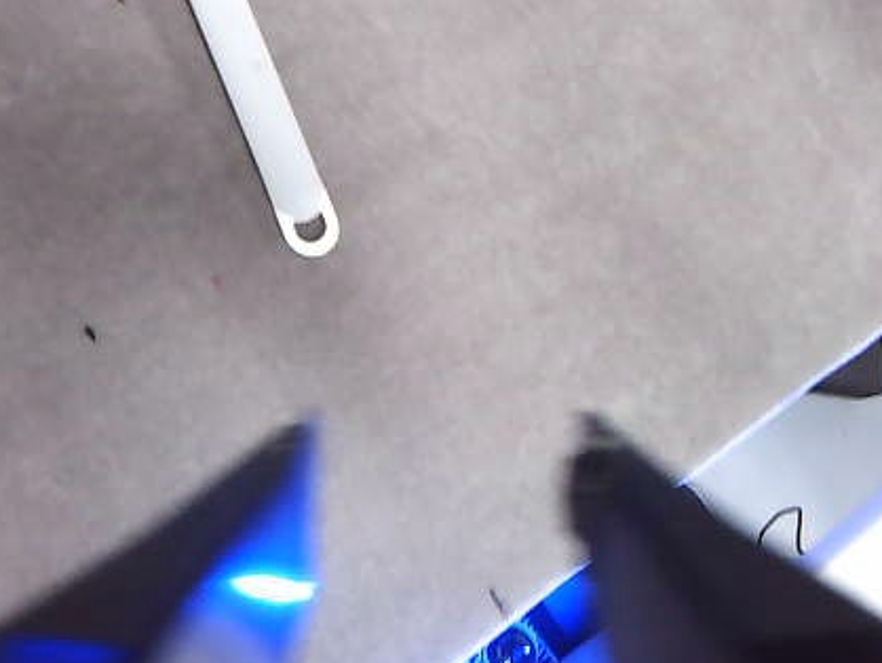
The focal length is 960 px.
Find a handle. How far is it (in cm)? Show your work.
Position in the image: (220, 3)
Edge pixels: (209, 46), (257, 26)
Size in the image = √((257 - 209)² + (46 - 26)²) = 52 px
Actual size ≈ 1.8 cm
Distance from the camera = focal length × actual size / size in the image = 960 × 1.8 / 52 = 33.2 cm
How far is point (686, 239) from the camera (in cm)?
36.5
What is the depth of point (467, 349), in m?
0.33
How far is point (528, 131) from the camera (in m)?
0.36
